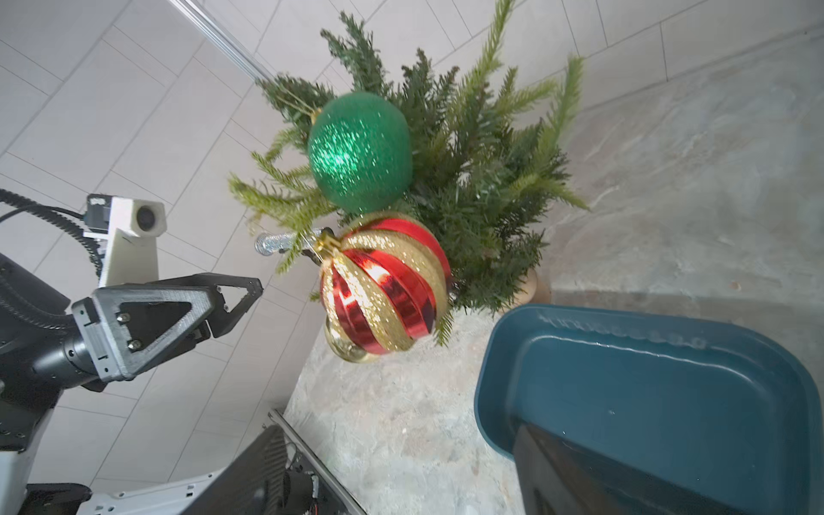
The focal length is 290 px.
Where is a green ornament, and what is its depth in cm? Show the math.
Position in the image: (358, 136)
Opposite edges: (309, 157), (410, 147)
Size in pixels = √((410 - 309)² + (157 - 147)²) = 101 px
Actual size ≈ 5.2 cm
Depth = focal length × actual size / size in pixels = 290 × 5.2 / 101 = 14.9 cm
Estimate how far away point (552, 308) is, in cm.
34.4
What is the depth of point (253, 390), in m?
0.787
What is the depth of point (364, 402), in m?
0.580
